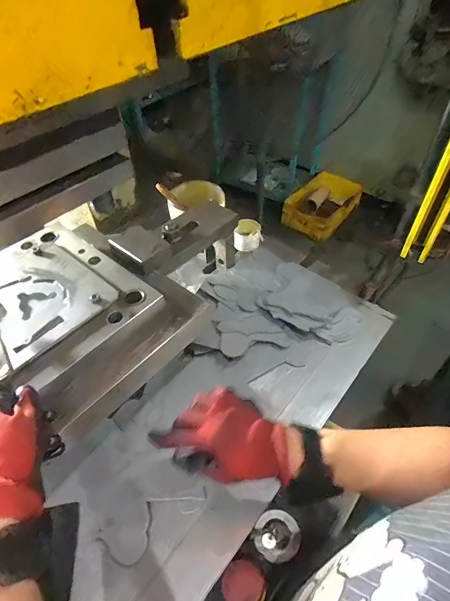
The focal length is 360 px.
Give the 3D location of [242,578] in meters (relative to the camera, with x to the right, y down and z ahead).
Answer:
(0.024, 0.383, 0.498)

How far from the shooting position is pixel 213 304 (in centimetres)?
73.3

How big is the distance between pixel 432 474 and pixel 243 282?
500 mm

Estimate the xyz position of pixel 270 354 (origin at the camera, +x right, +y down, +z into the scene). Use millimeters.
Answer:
(83, 99, 661)

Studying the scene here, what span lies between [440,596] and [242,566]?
381 mm

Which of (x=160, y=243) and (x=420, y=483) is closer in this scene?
(x=420, y=483)

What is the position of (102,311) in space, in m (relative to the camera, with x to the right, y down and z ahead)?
(-0.168, 0.015, 0.494)

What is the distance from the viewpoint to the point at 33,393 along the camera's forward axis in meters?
0.367

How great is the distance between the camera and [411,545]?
239 millimetres

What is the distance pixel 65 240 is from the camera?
0.605m

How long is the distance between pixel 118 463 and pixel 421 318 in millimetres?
2041

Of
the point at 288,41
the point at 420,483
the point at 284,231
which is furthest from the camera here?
the point at 284,231

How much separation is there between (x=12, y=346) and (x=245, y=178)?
2.413 m

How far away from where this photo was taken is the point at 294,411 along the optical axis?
61.5 cm

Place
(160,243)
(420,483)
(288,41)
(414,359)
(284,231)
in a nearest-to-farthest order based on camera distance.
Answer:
(420,483) → (160,243) → (288,41) → (414,359) → (284,231)

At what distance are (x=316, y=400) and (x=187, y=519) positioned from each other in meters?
0.275

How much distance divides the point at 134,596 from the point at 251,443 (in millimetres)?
261

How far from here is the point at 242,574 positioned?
50.0 centimetres

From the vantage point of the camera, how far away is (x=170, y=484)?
0.517 m

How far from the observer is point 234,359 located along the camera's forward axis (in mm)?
650

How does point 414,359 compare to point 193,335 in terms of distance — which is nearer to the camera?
point 193,335

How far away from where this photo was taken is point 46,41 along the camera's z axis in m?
0.180

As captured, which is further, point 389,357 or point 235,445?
point 389,357
